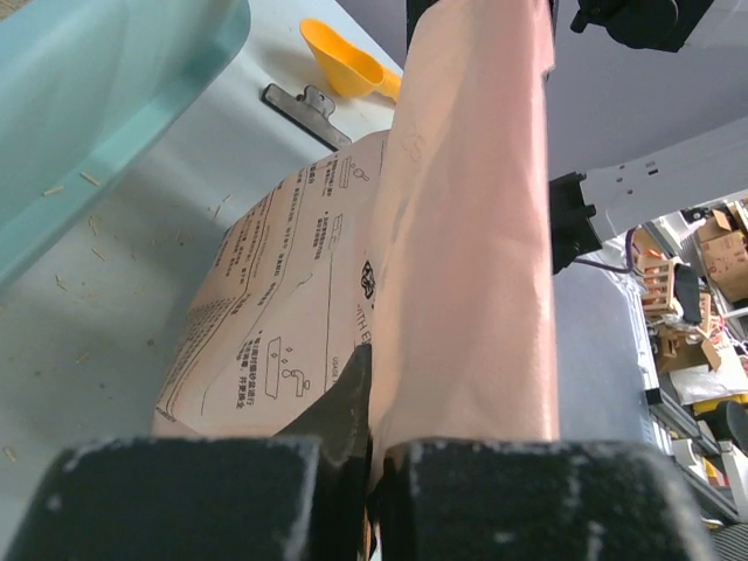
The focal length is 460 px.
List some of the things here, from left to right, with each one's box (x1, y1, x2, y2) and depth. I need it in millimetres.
- teal plastic tray: [0, 0, 250, 290], 169 mm
- yellow plastic scoop: [299, 19, 401, 101], 459 mm

